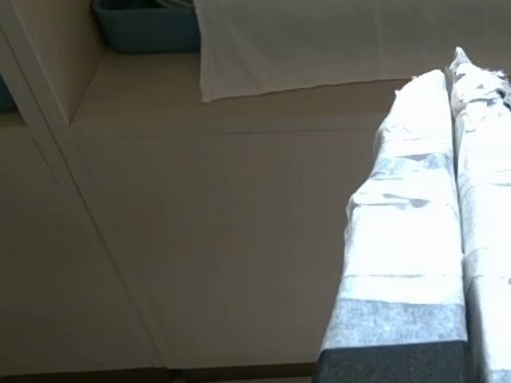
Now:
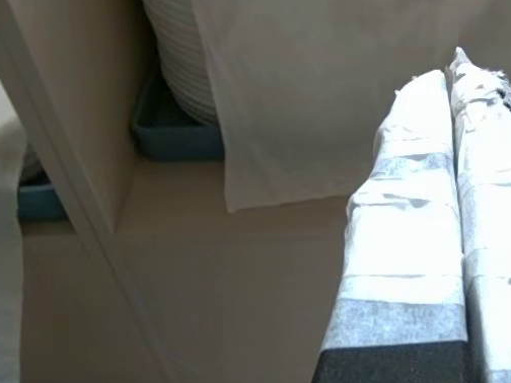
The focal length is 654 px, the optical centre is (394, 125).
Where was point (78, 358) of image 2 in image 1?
[41, 286]
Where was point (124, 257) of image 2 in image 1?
[84, 156]
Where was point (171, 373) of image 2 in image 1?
[147, 305]
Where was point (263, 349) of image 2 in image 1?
[248, 275]
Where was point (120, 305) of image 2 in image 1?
[83, 218]
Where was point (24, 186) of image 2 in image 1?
out of view
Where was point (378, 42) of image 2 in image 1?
out of view
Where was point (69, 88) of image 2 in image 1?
out of view
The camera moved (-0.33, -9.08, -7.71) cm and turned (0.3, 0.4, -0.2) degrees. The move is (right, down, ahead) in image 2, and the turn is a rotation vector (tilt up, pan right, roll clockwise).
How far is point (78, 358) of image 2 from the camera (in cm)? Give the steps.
In image 1: (41, 286)
Lens distortion: small
Without the rotation = (41, 286) rotated by (-0.3, -0.4, 0.2) degrees = (34, 289)
Shift in y = 289 - 358 = -69 px
Pixels from centre = 289 - 125 = 164 px
Depth = (focal length * move down - pixels from centre * move ahead) / shift = (654 * (-9.08) - 164 * (-7.71)) / (-69) = (-5938.32 - (-1264.44)) / (-69) = -4673.88 / (-69) = 67.7 cm
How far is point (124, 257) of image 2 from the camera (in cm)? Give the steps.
In image 1: (84, 156)
Lens distortion: small
Without the rotation = (84, 156) rotated by (-0.3, -0.4, 0.2) degrees = (78, 158)
Shift in y = 158 - 257 = -99 px
Pixels from centre = 158 - 125 = 33 px
Depth = (focal length * move down - pixels from centre * move ahead) / shift = (654 * (-9.08) - 33 * (-7.71)) / (-99) = (-5938.32 - (-254.43)) / (-99) = -5683.89 / (-99) = 57.4 cm
